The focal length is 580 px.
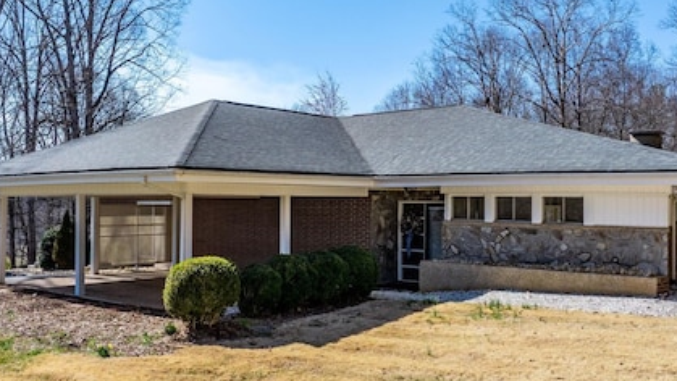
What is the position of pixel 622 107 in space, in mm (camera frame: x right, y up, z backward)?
(14868, 4335, -30757)

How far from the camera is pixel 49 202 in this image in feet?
108

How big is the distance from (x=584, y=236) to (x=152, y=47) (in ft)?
72.8

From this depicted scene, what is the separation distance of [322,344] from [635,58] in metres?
32.3

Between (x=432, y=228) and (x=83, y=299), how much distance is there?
26.6 feet

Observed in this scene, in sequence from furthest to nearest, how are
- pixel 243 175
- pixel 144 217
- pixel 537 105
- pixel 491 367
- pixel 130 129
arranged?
pixel 537 105 → pixel 144 217 → pixel 130 129 → pixel 243 175 → pixel 491 367

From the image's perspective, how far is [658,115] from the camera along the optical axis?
3147cm

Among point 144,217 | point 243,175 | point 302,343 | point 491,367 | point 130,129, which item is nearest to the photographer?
point 491,367

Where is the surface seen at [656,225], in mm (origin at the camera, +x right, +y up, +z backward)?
(6006, -664, -11049)

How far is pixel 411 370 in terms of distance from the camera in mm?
6591

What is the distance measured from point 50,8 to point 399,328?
81.1ft

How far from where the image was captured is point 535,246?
483 inches

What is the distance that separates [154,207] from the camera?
18912mm

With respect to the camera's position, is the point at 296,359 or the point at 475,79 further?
the point at 475,79

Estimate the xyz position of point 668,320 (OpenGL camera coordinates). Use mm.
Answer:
(5121, -2029, -9058)

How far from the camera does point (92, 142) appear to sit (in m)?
14.1

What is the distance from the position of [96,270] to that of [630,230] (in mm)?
13662

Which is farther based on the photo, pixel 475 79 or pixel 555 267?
pixel 475 79

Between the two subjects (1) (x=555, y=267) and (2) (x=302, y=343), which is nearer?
(2) (x=302, y=343)

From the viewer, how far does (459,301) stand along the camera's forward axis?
35.9 feet

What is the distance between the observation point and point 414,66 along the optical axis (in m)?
39.8

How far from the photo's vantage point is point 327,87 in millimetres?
40022

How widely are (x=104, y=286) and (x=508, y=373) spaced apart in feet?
34.5
